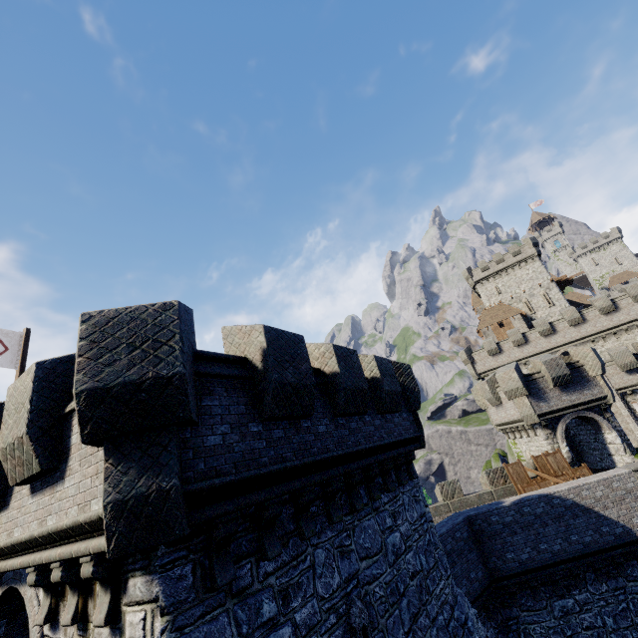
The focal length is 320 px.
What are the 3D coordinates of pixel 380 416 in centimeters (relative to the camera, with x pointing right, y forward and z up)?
(192, 998, -304)

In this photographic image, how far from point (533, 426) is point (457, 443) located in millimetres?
61734

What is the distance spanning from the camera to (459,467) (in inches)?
2958

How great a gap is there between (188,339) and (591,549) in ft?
65.1

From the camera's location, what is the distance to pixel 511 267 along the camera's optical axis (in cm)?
5222

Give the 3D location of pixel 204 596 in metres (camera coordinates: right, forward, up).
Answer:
(-1.56, 4.36, -3.79)

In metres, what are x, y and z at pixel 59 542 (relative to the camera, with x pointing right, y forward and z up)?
(-3.95, 4.86, -3.41)

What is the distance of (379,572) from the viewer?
24.5 ft

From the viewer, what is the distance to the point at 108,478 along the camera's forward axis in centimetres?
402

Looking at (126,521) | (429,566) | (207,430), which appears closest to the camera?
(126,521)

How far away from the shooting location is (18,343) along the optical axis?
11305 mm

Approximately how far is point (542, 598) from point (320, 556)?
15.1 metres

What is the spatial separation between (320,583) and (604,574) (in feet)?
54.9

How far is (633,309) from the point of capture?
33719mm

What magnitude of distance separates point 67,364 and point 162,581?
4040 mm

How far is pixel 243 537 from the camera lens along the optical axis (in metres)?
5.17

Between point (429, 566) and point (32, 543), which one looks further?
point (429, 566)

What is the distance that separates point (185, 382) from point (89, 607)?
3.71 m

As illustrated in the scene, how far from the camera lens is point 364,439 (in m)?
8.60

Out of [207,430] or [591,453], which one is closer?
[207,430]

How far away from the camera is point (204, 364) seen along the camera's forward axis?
5469mm

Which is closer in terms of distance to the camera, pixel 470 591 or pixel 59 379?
pixel 59 379

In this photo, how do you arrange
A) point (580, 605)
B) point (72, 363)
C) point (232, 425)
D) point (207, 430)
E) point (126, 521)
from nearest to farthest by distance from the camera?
point (126, 521), point (207, 430), point (232, 425), point (72, 363), point (580, 605)
